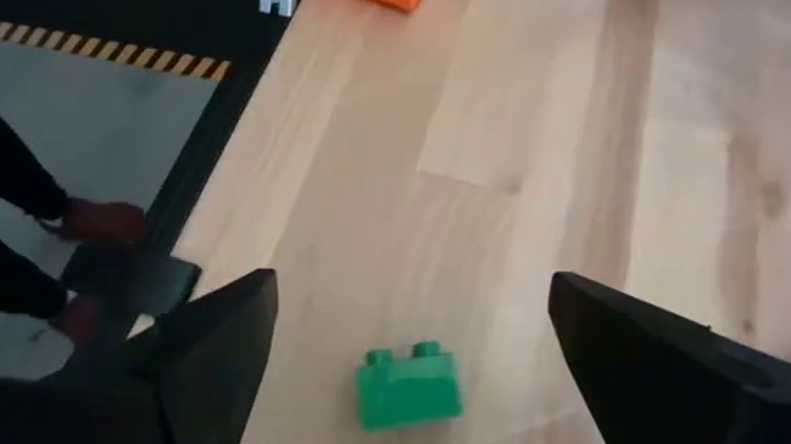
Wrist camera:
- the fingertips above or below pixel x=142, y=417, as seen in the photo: above
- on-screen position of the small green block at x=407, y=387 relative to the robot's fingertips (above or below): below
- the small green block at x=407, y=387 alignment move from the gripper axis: left: 0.1 inches / down: 1.9 inches
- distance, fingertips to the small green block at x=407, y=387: 2.0 inches
